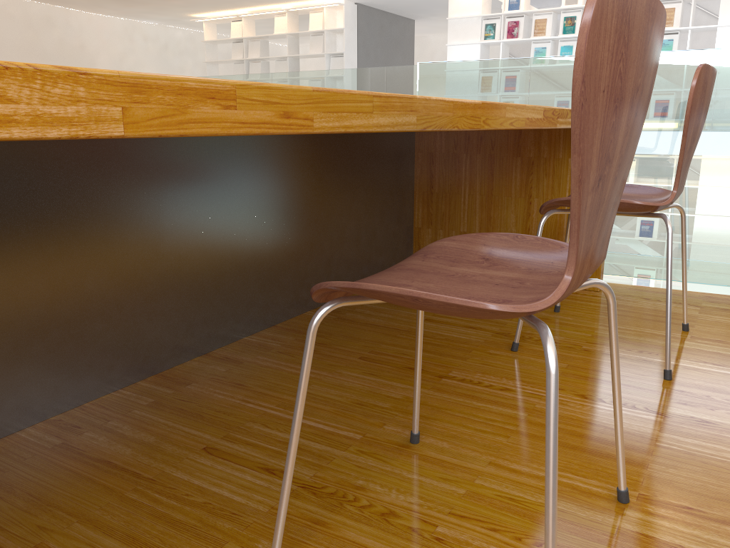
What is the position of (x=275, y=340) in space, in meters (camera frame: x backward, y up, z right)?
(-1.71, -0.18, -0.24)

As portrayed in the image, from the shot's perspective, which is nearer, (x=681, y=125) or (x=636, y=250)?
(x=681, y=125)

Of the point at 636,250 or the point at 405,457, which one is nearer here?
the point at 405,457

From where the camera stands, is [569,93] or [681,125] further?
[569,93]

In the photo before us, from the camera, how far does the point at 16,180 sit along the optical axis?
1.14 metres

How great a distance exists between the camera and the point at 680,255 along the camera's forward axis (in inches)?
85.7

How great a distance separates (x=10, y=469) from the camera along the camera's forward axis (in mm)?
1069

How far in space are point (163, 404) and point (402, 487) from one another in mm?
570

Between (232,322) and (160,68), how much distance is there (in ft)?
36.7

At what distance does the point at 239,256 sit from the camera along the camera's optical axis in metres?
1.67

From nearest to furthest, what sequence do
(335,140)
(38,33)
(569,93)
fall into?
(335,140) → (569,93) → (38,33)

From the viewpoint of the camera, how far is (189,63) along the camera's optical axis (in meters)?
12.2

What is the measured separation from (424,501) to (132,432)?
578 millimetres

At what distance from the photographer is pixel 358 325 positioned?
72.4 inches

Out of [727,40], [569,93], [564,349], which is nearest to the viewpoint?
[564,349]

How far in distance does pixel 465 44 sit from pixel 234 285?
7.55 metres

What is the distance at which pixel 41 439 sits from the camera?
117 centimetres

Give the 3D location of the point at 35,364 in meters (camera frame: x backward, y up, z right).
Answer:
(-1.22, -0.17, -0.63)

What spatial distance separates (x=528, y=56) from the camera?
10.1 m

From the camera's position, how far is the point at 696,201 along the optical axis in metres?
2.12

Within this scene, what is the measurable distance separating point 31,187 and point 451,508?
3.06 feet

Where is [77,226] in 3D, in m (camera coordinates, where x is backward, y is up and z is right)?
(-1.26, 0.09, -0.57)

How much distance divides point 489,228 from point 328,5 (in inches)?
309
